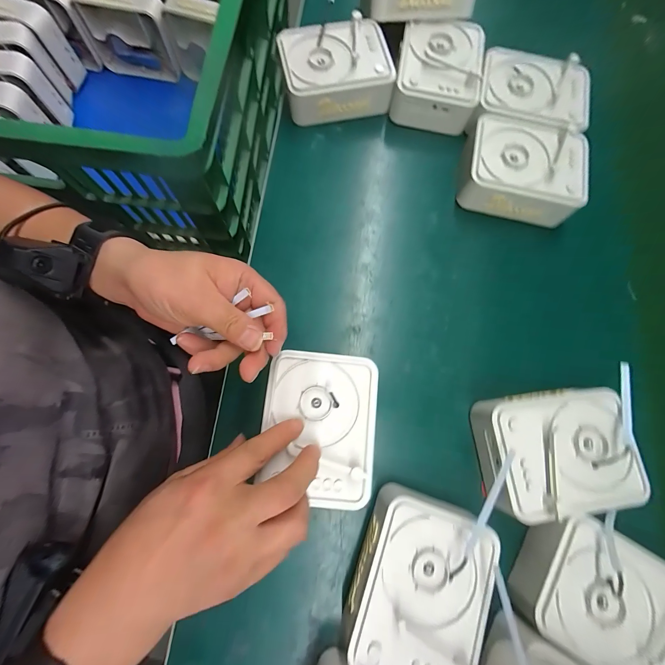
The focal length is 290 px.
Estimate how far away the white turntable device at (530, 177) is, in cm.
33.8
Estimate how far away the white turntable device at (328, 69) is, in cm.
35.8
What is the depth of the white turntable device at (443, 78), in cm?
36.6
